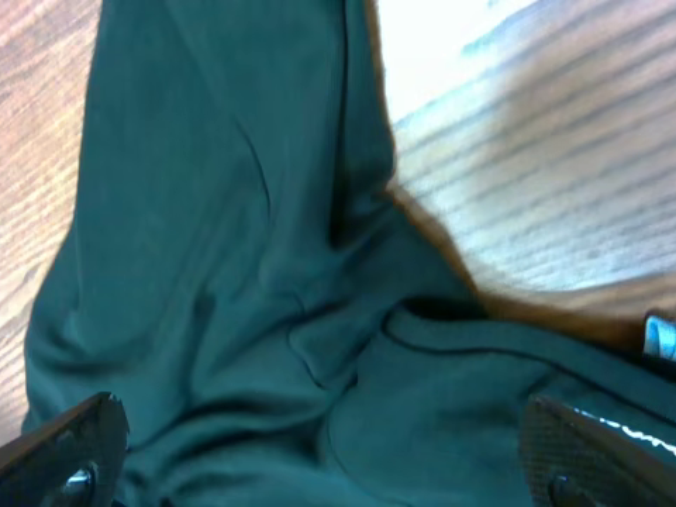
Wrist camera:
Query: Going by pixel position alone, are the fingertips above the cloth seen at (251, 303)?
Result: No.
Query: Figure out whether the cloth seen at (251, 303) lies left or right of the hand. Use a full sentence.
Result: The side of the gripper that the cloth seen at (251, 303) is on is the left.
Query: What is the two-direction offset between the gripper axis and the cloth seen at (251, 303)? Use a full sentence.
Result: Aligning the claw with the cloth seen at (251, 303) in the gripper's frame takes 3.7 cm to the left and 5.1 cm down.
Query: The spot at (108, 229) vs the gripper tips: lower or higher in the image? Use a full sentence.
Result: In the image, the spot at (108, 229) appears higher than the gripper tips.
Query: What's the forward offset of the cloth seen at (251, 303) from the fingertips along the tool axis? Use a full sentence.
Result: Counting only the direction the gripper points, the cloth seen at (251, 303) is ahead of the jaw tips by 13.2 cm.
